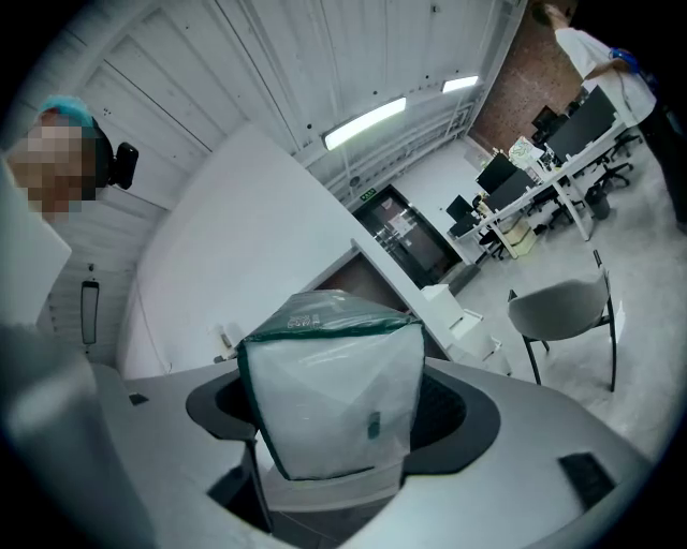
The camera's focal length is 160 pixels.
Say whether the spot at pixel [276, 139] sits closer to the lens than the spot at pixel [350, 177] does. Yes or no?
=> Yes
what is distance of the spot at pixel [366, 366] to the camera
=> ~6.8 centimeters
Range to the spot at pixel [303, 419]?
=> ~6.2 centimeters
The spot at pixel [408, 214] vs the spot at pixel [251, 182]: how much deeper into the scene is the first?
=> ~245.1 centimeters
Estimate the distance between the camera and the spot at pixel [452, 308].
=> ~101.8 centimeters
I need the actual distance from the spot at pixel [251, 182] to the spot at pixel [276, 139], not the on-screen one.
=> ~102.1 centimeters
Determine the distance from the spot at pixel [366, 366] to the spot at pixel [350, 177].
=> ~269.3 centimeters
